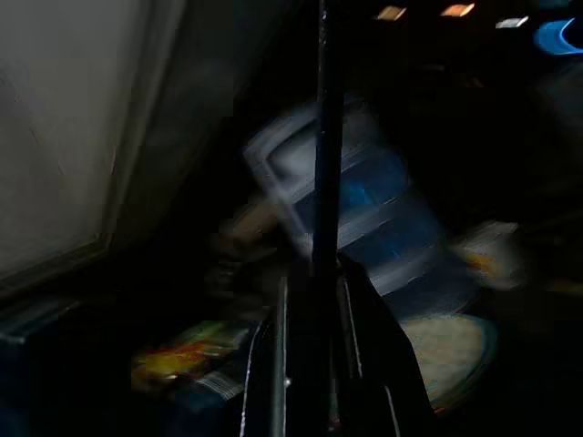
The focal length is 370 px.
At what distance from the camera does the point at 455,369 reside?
40.0cm

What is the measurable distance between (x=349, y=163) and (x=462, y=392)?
0.414 meters

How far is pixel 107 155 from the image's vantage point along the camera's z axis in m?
0.792

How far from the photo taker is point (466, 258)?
1.987 feet

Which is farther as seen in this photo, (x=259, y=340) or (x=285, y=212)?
(x=285, y=212)

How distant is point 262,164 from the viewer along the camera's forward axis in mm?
675

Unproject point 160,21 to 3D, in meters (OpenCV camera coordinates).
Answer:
(-0.182, -0.262, 0.524)

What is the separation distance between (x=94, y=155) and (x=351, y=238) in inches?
23.08

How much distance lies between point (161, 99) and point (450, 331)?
622 millimetres

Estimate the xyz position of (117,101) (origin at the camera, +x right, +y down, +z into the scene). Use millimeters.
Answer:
(-305, -187, 655)

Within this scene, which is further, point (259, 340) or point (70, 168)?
point (70, 168)

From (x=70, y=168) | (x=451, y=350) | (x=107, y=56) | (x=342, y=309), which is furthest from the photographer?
(x=70, y=168)

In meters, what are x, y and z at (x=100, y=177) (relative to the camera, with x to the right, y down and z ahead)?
(-0.436, -0.069, 0.854)

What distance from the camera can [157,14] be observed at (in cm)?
50.5

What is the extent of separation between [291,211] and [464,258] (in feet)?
0.999

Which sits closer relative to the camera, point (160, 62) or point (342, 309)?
point (342, 309)

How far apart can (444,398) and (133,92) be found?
635 millimetres

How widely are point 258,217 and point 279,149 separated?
241mm

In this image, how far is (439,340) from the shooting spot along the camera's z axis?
1.509ft

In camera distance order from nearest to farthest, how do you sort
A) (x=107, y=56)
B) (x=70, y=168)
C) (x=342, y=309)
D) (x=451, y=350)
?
(x=342, y=309) < (x=451, y=350) < (x=107, y=56) < (x=70, y=168)

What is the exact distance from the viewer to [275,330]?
0.076m

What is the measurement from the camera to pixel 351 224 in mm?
649

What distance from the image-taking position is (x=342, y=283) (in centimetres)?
8.5
